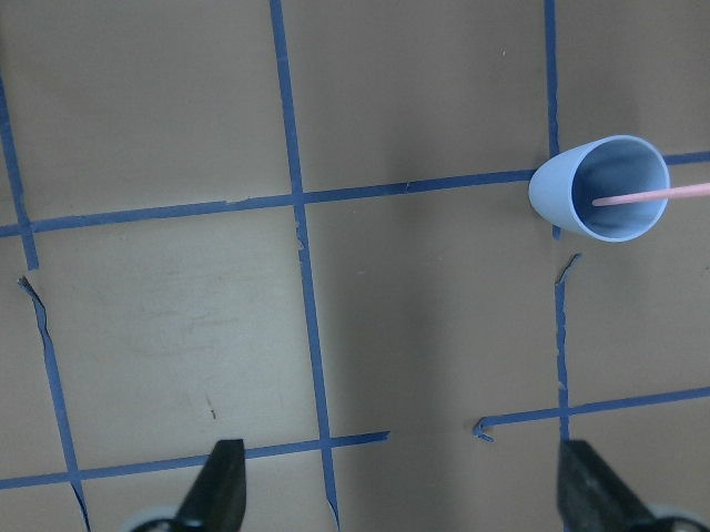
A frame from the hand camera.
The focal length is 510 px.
the spot at pixel (54, 435) depth = 47.4 cm
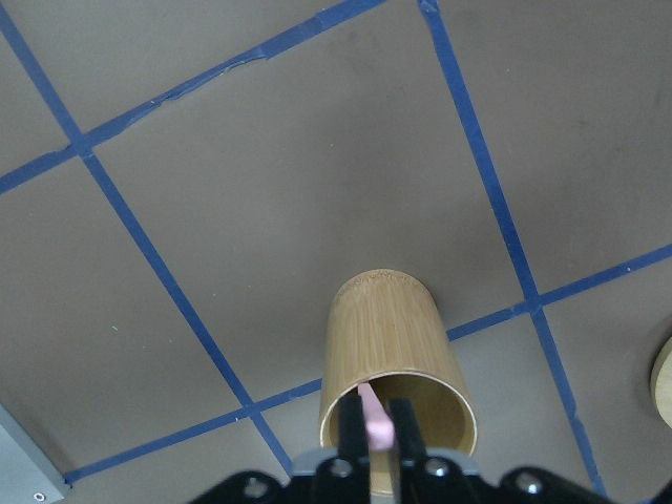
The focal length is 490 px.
the spot at pixel (230, 299) depth = 36.1 cm
